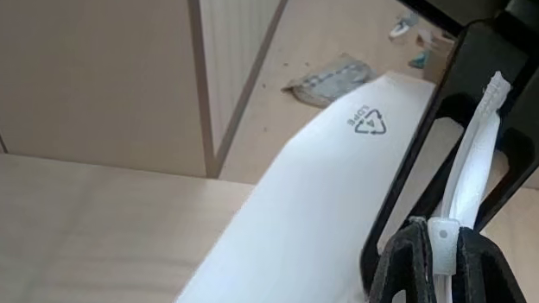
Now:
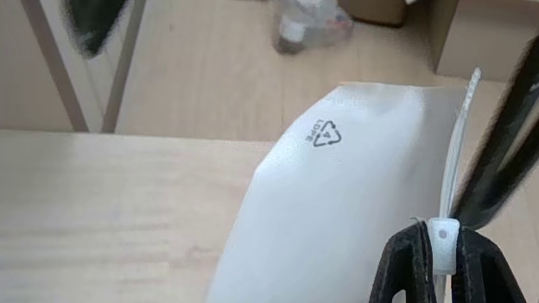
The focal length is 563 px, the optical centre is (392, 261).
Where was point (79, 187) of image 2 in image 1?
[207, 225]
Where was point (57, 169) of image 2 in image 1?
[189, 208]
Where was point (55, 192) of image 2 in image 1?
[185, 228]
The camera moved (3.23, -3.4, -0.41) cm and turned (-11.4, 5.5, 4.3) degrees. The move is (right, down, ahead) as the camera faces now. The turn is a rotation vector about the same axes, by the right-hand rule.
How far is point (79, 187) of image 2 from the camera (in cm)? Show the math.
In image 1: (207, 225)
Lens distortion: small
Corrected for the turn = (207, 225) rotated by (11.4, -5.5, -4.3) degrees = (131, 123)
Shift in y = 123 - 187 = -64 px
Pixels from centre = 123 - 261 = -138 px
Depth = (focal length * move down - pixels from centre * move ahead) / shift = (563 * (-3.4) - (-138) * (-0.41)) / (-64) = (-1914.2 - 56.58) / (-64) = -1970.78 / (-64) = 30.8 cm
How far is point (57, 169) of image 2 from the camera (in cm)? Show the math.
In image 1: (189, 208)
Lens distortion: small
Corrected for the turn = (189, 208) rotated by (11.4, -5.5, -4.3) degrees = (108, 106)
Shift in y = 106 - 169 = -63 px
Pixels from centre = 106 - 261 = -155 px
Depth = (focal length * move down - pixels from centre * move ahead) / shift = (563 * (-3.4) - (-155) * (-0.41)) / (-63) = (-1914.2 - 63.55) / (-63) = -1977.75 / (-63) = 31.4 cm
